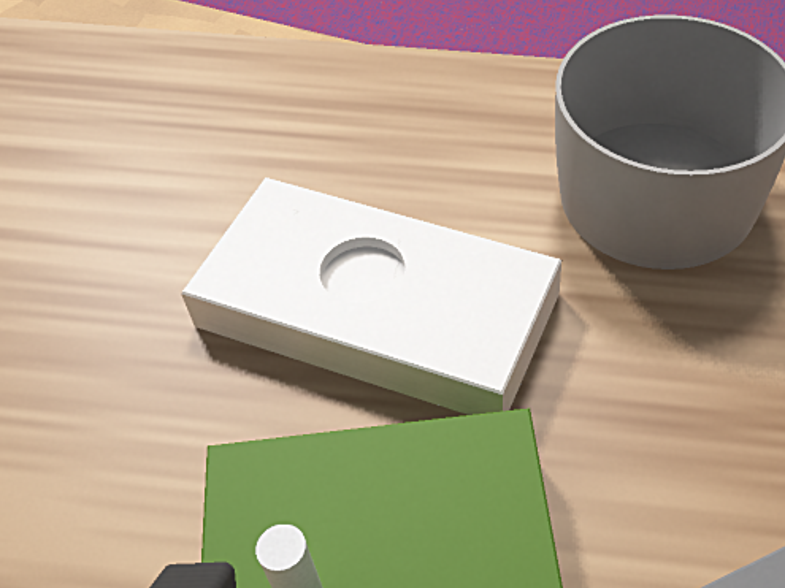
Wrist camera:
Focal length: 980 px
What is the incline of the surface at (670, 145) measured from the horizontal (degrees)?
0
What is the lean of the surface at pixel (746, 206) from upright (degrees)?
5
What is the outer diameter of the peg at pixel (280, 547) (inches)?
0.3
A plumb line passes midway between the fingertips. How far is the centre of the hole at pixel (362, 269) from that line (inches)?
3.9
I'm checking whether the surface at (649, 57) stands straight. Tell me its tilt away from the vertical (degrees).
3
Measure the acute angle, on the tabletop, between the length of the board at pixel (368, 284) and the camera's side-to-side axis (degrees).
24
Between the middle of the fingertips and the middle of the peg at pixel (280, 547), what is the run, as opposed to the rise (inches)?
1.8
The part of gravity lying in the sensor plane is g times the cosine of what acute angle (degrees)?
51
